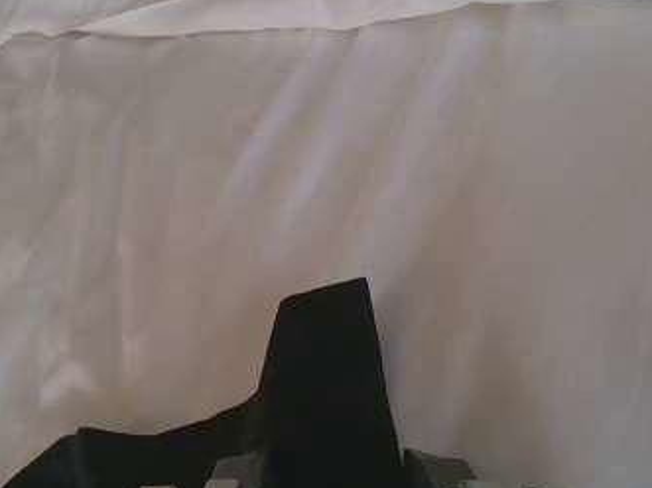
Question: Compare the surface at (16, 52) with the surface at (651, 443): which one is closer to the camera?
Answer: the surface at (651, 443)

Question: Could you check if the surface at (93, 162) is closer to the camera than 40 inches? (yes/no)
Answer: yes

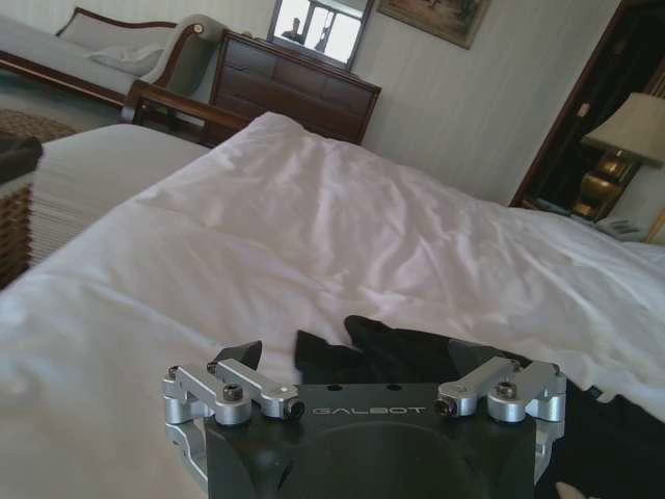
Question: Compare the surface at (40, 62) with the surface at (224, 295): which one is closer to the camera?
Answer: the surface at (224, 295)

Question: Could you check if the black fabric at (400, 349) is closer to the camera than 7 inches? (yes/no)
Answer: no

